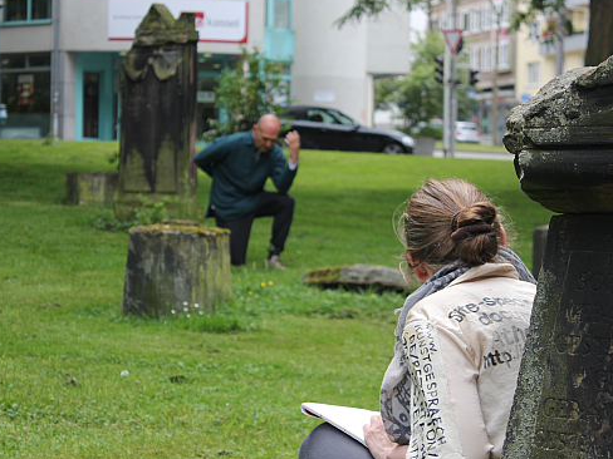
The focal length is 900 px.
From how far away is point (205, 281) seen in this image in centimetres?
675

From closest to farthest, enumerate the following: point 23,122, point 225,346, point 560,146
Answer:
point 560,146
point 225,346
point 23,122

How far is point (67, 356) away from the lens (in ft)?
18.0

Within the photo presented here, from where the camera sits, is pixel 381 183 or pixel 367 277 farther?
pixel 381 183

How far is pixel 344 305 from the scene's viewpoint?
305 inches

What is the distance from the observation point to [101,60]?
35.3m

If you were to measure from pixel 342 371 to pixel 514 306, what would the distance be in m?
3.49

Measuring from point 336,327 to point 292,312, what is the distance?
0.55 m

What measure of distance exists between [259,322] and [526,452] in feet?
16.0

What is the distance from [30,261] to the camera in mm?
8595

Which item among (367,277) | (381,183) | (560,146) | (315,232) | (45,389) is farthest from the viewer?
(381,183)

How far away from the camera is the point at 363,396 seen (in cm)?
514

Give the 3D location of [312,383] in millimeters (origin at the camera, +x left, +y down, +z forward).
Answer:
(-34, 923, 5372)

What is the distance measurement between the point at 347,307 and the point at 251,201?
2213mm

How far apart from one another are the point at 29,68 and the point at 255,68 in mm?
17779

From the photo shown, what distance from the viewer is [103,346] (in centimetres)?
576

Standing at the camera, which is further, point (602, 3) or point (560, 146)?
point (602, 3)

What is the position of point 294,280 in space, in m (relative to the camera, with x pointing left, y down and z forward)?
(0.12, 0.50, 8.72)

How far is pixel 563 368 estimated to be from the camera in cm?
200

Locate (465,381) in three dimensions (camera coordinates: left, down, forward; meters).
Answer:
(-0.38, 0.37, 2.15)

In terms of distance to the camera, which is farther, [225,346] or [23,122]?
[23,122]

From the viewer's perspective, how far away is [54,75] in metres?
33.7

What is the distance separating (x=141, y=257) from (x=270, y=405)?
2.18 m
